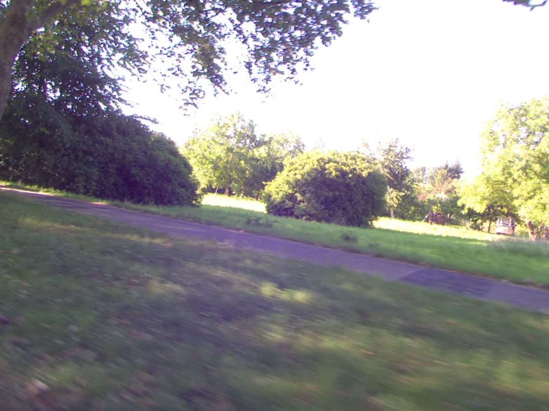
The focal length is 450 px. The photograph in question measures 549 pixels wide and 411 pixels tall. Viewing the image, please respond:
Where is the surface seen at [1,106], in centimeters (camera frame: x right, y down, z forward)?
(-704, -247, 1168)

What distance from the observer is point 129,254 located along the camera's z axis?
675 cm

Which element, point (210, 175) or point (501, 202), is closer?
point (501, 202)

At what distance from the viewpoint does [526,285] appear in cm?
868

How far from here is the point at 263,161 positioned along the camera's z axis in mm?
68872

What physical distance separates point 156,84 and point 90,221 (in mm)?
9497

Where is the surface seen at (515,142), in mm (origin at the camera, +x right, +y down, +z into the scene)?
(22035, -5524, 40541)

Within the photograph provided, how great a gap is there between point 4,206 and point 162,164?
45.4 feet

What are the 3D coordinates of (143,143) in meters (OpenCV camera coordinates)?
(-7.87, -3.58, 27.10)

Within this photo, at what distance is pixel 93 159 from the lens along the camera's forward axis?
23.4 m

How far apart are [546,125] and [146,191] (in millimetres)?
34298

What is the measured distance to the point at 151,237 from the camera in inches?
354

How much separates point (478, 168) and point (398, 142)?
49.1 ft

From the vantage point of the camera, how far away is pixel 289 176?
36570 millimetres

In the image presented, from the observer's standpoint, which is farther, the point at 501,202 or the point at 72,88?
the point at 501,202

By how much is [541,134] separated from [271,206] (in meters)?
25.1

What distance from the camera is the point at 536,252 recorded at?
17.7 meters

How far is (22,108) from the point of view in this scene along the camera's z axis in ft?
74.2

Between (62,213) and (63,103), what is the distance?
19705 mm

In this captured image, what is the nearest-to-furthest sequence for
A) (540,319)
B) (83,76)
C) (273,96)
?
(540,319) < (273,96) < (83,76)

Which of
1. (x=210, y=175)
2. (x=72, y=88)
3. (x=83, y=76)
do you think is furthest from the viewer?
(x=210, y=175)

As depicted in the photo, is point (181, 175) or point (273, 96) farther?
point (181, 175)

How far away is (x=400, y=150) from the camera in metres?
53.6
